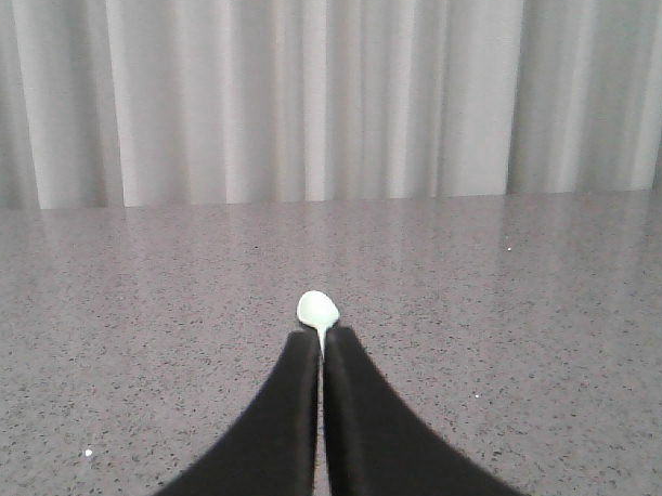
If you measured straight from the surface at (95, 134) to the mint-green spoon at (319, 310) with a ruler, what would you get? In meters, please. Straight line: 0.525 meters.
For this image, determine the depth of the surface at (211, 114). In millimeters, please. The depth is 759 millimeters.
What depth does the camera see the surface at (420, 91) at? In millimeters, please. 768 millimeters, roughly.
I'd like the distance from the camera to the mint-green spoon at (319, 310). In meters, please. I'd say 0.420 meters.
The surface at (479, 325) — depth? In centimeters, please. Looks like 42.2 centimeters.
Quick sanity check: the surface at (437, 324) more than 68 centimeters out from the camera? No.
